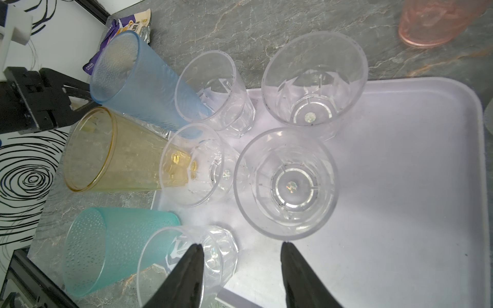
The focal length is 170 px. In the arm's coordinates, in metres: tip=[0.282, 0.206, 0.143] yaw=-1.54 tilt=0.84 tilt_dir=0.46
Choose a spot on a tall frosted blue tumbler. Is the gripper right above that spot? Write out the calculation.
Tall frosted blue tumbler: at (138, 80)
Spot straight below the gripper: (266, 239)
Offset right in the picture ≈ -0.115 m
Offset up in the picture ≈ 0.137 m
Picture right, in the arm's axes = (cos(yaw), sin(yaw)) = (cos(-1.54), sin(-1.54)) = (0.031, -1.000)
Picture up, in the arm's axes = (-sin(yaw), cos(yaw)) = (1.000, 0.031)
Move = offset right × picture right + offset up × picture up = -0.115 × (0.031, -1.000) + 0.137 × (1.000, 0.031) = (0.133, 0.119) m
Goal = tip + move = (0.282, 0.206) + (0.133, 0.119) = (0.415, 0.325) m
Distance to move = √(0.133² + 0.119²) = 0.178 m
Lined up (within 0.02 m)? 0.178 ≥ 0.02, so no
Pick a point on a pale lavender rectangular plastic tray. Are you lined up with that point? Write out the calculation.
Pale lavender rectangular plastic tray: at (399, 186)
Spot straight below the gripper: (266, 239)
Offset right in the picture ≈ 0.114 m
Offset up in the picture ≈ 0.041 m
Picture right, in the arm's axes = (cos(yaw), sin(yaw)) = (cos(-1.54), sin(-1.54)) = (0.031, -1.000)
Picture up, in the arm's axes = (-sin(yaw), cos(yaw)) = (1.000, 0.031)
Move = offset right × picture right + offset up × picture up = 0.114 × (0.031, -1.000) + 0.041 × (1.000, 0.031) = (0.045, -0.113) m
Goal = tip + move = (0.282, 0.206) + (0.045, -0.113) = (0.327, 0.093) m
Distance to move = √(0.045² + (-0.113)²) = 0.122 m
Lined up (within 0.02 m)? 0.122 ≥ 0.02, so no
